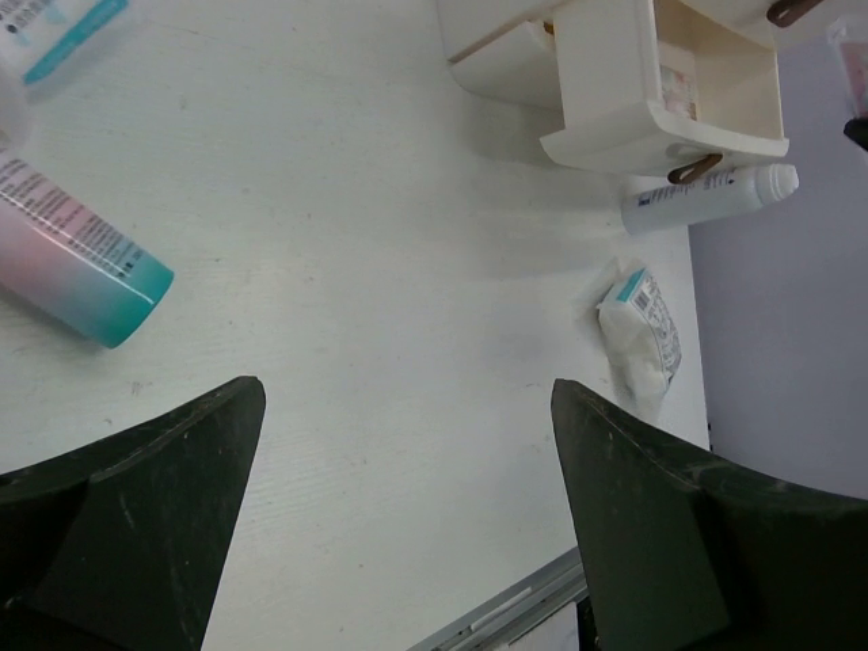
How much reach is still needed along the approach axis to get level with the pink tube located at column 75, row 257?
About 0.073 m along the axis.
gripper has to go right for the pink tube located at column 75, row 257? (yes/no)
no
